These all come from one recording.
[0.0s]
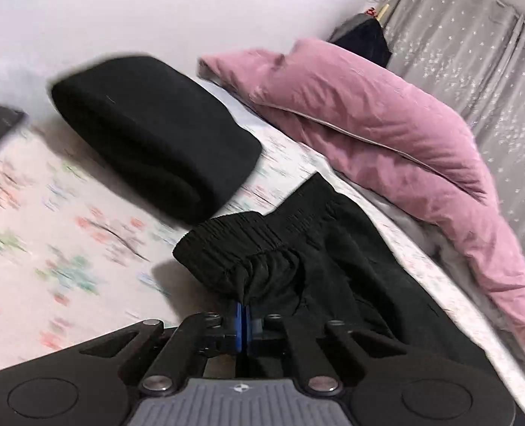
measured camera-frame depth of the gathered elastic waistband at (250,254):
178 millimetres
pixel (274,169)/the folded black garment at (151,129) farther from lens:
Pixel (274,169)
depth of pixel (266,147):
497 millimetres
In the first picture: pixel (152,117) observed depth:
230 millimetres
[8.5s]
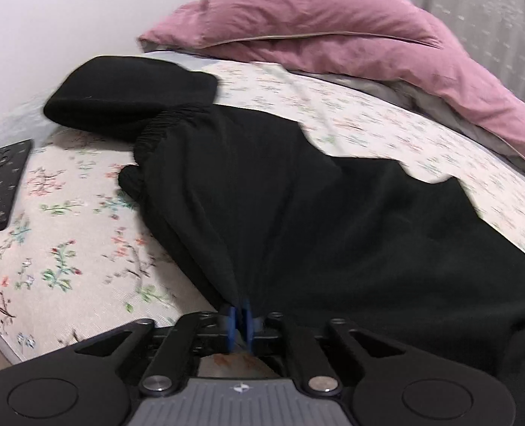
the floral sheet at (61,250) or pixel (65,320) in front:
Pixel (65,320)
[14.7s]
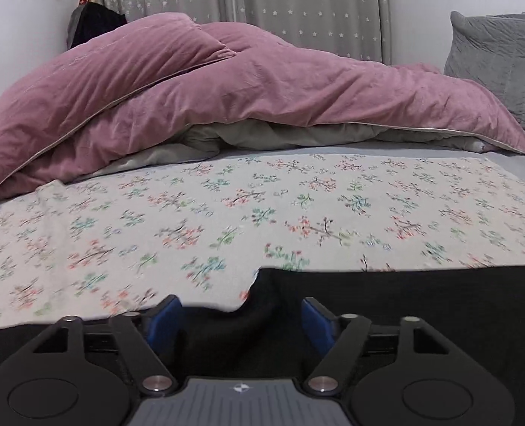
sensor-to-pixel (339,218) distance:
322 millimetres
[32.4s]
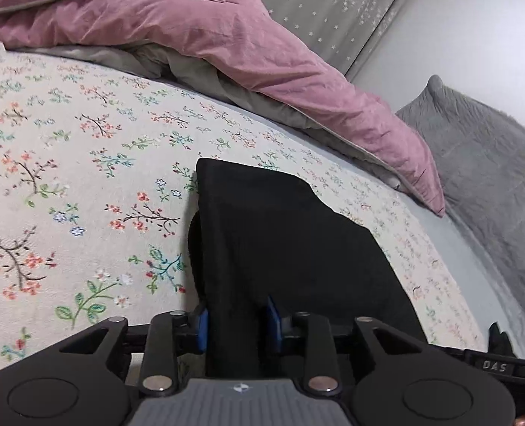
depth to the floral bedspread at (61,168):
184 millimetres
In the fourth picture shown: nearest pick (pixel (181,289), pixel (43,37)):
Pixel (181,289)
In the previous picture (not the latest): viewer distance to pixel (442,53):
1377 millimetres
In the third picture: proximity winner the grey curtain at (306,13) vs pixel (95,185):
Pixel (95,185)
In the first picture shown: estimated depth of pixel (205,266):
159 millimetres
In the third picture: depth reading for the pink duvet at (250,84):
494 millimetres
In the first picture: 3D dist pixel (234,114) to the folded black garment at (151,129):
362 millimetres
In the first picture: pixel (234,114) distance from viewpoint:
553 millimetres
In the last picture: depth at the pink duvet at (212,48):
456 millimetres
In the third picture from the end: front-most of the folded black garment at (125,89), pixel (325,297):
Pixel (325,297)
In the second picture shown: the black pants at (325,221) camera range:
205 millimetres
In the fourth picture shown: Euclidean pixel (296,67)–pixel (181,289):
561 millimetres
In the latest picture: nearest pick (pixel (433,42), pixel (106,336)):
Pixel (106,336)
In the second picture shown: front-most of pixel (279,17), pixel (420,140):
Pixel (420,140)
